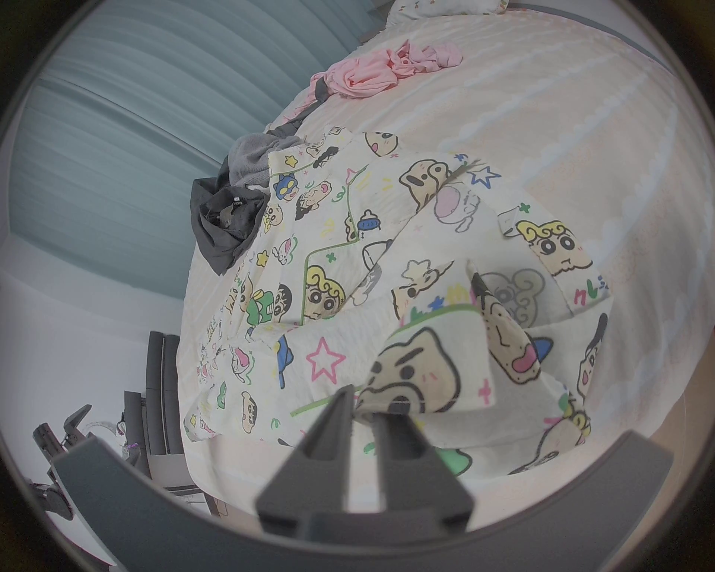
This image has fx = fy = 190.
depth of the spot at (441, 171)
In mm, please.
127 millimetres
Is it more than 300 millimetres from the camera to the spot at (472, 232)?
No
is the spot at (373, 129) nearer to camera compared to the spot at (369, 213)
No
